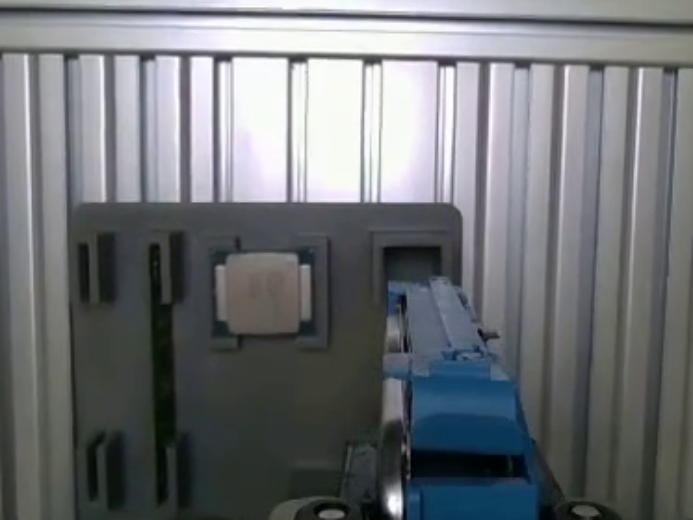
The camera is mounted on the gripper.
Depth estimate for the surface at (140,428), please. ~40.2 cm
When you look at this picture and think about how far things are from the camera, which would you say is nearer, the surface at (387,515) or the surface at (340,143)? the surface at (387,515)
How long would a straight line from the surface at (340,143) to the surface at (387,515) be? ~28.4 cm
